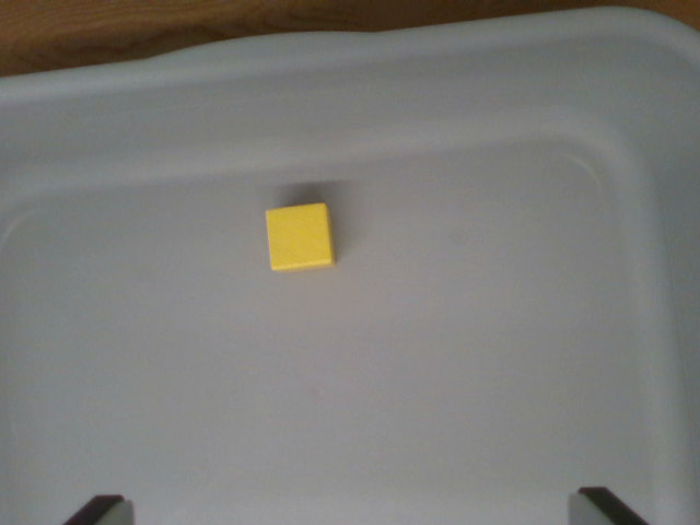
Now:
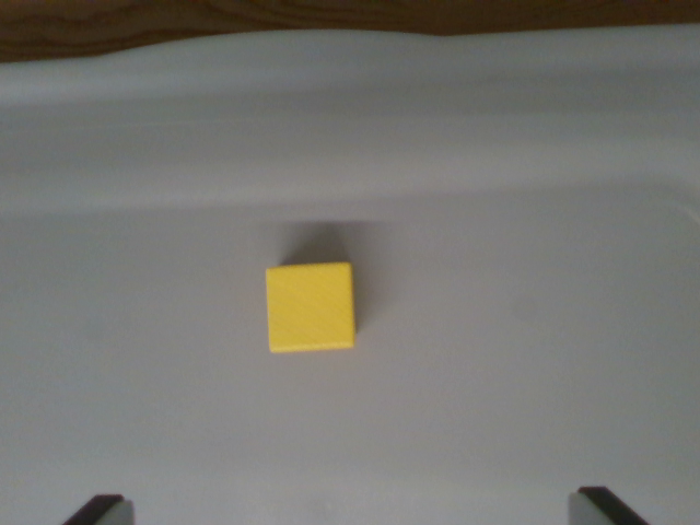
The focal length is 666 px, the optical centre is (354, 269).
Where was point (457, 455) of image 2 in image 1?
[415, 348]
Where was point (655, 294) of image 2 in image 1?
[552, 220]
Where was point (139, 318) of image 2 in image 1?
[174, 261]
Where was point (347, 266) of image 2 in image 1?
[323, 205]
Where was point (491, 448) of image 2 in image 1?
[440, 342]
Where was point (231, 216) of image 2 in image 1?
[238, 181]
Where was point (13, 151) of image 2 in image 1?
[83, 138]
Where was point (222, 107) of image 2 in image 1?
[230, 91]
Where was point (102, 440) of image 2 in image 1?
[150, 353]
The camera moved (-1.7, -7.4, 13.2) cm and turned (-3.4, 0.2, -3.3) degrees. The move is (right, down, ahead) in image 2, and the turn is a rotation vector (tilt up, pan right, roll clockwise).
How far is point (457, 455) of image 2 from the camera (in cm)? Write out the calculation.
Same point in image 1: (415, 348)
Lens distortion: small
Without the rotation = (415, 348) rotated by (3.4, -0.2, 3.3) degrees = (409, 311)
Shift in y = 311 - 455 = -144 px
Pixels from centre = 311 - 269 = 42 px
Depth = (focal length * move down - pixels from centre * move ahead) / shift = (666 * (-7.4) - 42 * 13.2) / (-144) = (-4928.4 - 554.4) / (-144) = -5482.8 / (-144) = 38.1 cm
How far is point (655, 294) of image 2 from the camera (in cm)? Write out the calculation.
Same point in image 1: (552, 220)
Lens distortion: small
Without the rotation = (552, 220) rotated by (3.4, -0.2, 3.3) degrees = (554, 192)
Shift in y = 192 - 294 = -102 px
Pixels from centre = 192 - 269 = -77 px
Depth = (focal length * move down - pixels from centre * move ahead) / shift = (666 * (-7.4) - (-77) * 13.2) / (-102) = (-4928.4 - (-1016.4)) / (-102) = -3912 / (-102) = 38.4 cm
